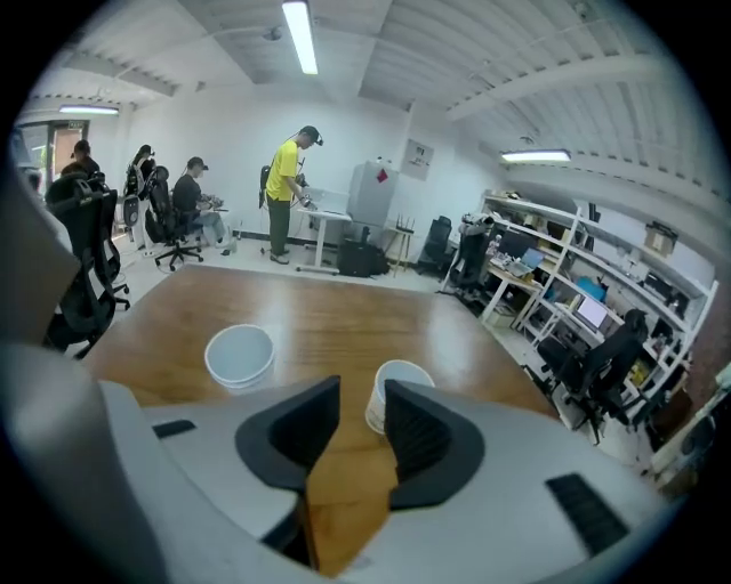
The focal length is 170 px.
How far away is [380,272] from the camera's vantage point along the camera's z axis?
8.457 feet

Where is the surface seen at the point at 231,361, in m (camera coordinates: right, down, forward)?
(-0.155, 0.083, 0.162)

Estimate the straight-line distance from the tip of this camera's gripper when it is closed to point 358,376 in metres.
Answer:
0.18

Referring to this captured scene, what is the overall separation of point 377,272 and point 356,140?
2.12m

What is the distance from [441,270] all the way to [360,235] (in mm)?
2056

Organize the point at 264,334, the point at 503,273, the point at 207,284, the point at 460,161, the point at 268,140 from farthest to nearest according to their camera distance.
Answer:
the point at 460,161, the point at 268,140, the point at 503,273, the point at 207,284, the point at 264,334

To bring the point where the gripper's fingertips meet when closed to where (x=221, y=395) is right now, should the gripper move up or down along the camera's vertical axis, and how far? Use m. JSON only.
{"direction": "down", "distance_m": 0.091}

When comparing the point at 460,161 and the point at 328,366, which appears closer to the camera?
the point at 328,366

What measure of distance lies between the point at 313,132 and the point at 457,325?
2333 mm

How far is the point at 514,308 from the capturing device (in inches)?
87.33

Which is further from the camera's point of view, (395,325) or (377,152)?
(377,152)

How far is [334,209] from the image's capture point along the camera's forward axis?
75.91 inches

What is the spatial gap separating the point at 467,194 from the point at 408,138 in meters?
1.58

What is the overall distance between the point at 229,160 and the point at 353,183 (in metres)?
2.13

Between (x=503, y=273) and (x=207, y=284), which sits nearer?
(x=207, y=284)

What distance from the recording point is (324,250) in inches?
114.96

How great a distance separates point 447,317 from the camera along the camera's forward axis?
50.4cm

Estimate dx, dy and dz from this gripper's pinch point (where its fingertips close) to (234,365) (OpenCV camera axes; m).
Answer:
(-0.145, 0.036, 0.058)

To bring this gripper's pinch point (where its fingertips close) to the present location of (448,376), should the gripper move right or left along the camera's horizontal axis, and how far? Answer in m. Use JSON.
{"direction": "right", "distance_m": 0.174}

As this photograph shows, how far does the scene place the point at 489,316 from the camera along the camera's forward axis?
6.873ft

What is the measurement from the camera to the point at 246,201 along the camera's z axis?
2.37 meters

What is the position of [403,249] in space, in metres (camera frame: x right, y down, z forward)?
(0.651, -0.673, 2.782)

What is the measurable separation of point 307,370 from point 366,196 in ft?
7.83

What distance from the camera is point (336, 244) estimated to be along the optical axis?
3009 millimetres

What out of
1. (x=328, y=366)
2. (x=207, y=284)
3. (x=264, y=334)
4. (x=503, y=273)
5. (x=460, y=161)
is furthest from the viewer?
(x=460, y=161)

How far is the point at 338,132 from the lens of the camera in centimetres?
210.3

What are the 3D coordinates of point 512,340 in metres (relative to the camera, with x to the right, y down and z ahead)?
(2.022, 0.698, 1.884)
